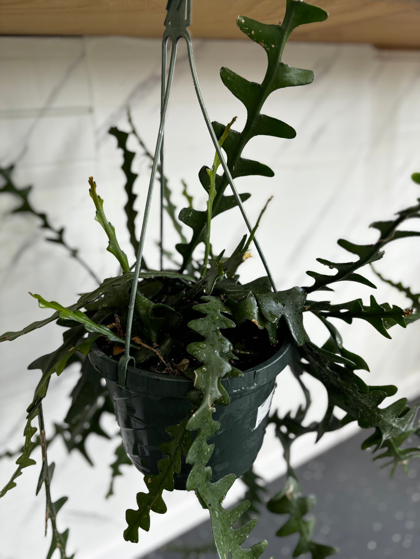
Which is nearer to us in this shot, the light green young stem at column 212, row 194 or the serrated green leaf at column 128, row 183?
the light green young stem
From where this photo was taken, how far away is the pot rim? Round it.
around 20 inches
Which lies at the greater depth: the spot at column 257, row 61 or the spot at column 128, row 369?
the spot at column 257, row 61
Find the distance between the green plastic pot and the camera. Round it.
around 21 inches
